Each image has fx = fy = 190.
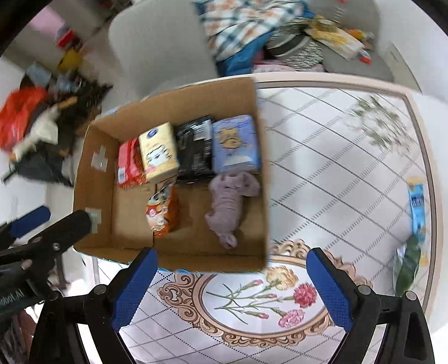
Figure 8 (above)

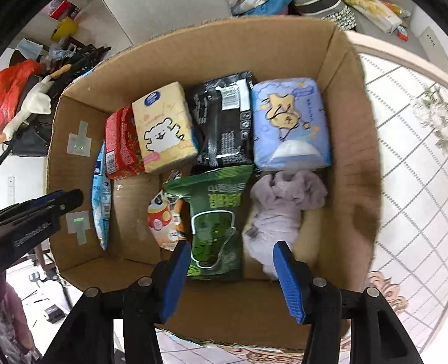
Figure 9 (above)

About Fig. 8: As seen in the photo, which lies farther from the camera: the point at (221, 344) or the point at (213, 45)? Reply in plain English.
The point at (213, 45) is further away.
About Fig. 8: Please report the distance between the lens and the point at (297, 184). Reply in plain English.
That's 29.2 centimetres.
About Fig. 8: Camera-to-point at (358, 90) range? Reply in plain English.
Roughly 29.9 centimetres.
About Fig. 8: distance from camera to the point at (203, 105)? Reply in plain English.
Its depth is about 29.0 centimetres.
